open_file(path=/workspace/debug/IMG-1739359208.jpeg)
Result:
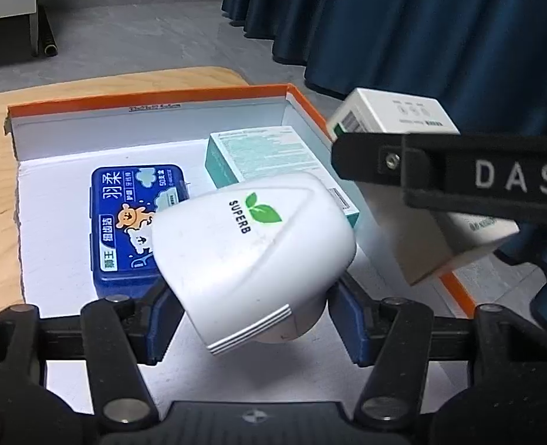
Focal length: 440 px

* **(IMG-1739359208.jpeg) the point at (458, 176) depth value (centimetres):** 9.5
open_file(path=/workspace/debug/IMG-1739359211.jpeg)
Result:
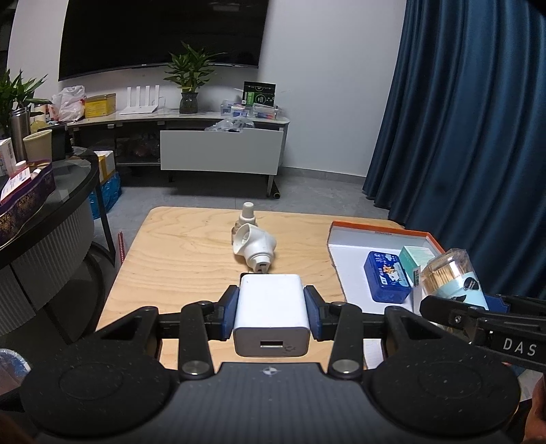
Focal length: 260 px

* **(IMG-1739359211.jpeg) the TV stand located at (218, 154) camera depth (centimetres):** 118.1
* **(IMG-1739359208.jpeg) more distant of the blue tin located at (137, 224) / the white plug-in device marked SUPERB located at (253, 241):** blue tin
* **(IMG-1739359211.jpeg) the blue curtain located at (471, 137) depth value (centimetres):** 88.9
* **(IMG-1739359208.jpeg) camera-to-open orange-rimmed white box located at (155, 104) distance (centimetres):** 31.4
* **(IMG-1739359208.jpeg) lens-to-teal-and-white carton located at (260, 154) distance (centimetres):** 30.3
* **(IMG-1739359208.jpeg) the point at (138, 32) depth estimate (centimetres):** 131.7
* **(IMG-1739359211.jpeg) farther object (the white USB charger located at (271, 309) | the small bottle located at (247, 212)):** small bottle
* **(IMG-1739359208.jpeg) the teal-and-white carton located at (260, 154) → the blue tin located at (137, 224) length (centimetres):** 10.6
